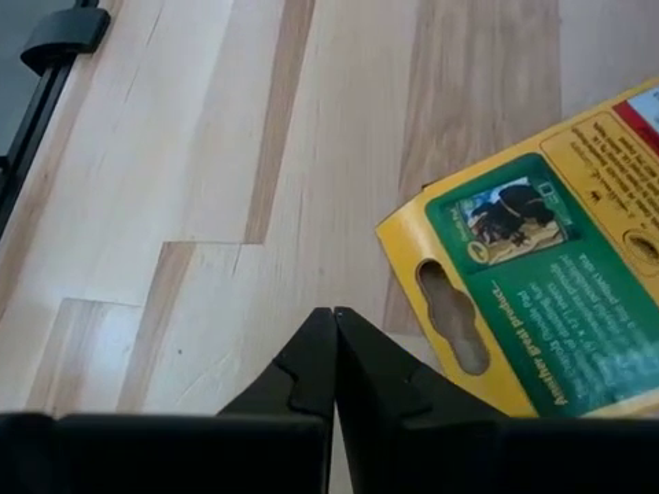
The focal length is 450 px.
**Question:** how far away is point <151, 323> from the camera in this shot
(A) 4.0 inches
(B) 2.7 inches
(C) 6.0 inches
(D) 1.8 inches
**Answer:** C

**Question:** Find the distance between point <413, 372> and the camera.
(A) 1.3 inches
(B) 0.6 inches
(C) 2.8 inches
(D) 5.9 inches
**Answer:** C

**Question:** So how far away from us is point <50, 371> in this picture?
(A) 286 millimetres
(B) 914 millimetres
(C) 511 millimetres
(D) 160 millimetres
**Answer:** D

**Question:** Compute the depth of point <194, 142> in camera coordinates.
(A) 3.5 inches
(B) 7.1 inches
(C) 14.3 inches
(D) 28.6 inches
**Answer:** B

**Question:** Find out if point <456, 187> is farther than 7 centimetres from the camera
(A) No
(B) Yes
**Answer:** B

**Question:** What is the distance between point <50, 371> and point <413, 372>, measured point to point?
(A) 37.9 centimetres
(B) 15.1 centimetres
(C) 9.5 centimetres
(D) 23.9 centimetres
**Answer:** B

